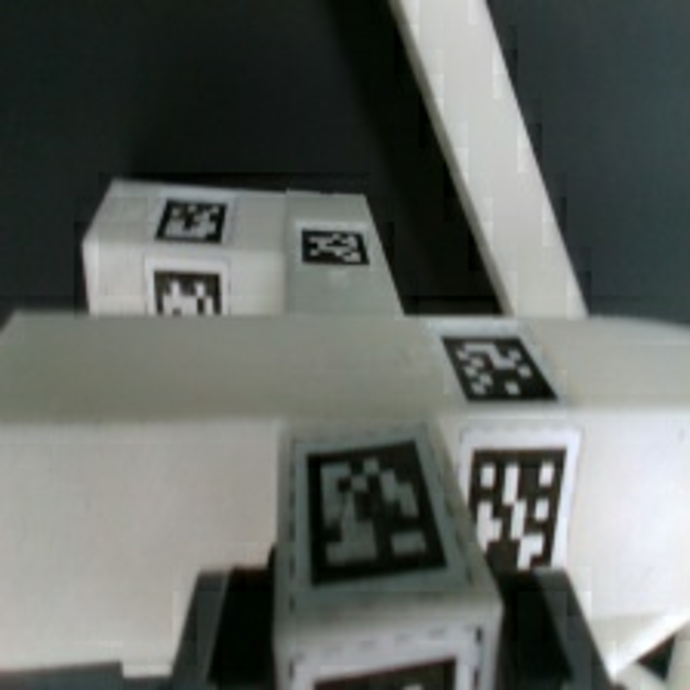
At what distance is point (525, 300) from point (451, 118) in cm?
4.5

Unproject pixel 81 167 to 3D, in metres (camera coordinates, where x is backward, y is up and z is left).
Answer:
(-0.176, 0.035, 0.097)

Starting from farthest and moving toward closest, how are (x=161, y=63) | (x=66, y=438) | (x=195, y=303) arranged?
1. (x=161, y=63)
2. (x=195, y=303)
3. (x=66, y=438)

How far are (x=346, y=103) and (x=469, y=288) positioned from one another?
0.214 ft

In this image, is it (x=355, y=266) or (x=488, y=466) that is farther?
(x=355, y=266)

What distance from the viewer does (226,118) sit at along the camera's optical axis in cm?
17.7

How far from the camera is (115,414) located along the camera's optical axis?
0.099m

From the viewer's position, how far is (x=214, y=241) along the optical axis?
0.434ft

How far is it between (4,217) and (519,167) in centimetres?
18.1

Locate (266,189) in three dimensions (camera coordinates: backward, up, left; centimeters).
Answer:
(-18.3, 3.2, 3.1)

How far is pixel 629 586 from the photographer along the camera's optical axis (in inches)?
4.82

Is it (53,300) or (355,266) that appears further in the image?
(53,300)

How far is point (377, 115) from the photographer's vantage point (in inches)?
7.11

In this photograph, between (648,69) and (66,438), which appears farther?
(648,69)

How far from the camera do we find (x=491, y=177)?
0.156m

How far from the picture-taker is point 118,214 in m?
0.136

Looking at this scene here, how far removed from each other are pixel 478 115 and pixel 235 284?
0.263 ft

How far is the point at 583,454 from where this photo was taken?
0.114m

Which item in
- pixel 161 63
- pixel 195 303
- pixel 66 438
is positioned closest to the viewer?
pixel 66 438

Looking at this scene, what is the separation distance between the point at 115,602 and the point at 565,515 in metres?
0.100

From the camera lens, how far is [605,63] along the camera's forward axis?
0.183 m

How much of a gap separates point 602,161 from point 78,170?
197 millimetres

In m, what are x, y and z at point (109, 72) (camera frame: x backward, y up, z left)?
(-0.170, 0.052, 0.084)
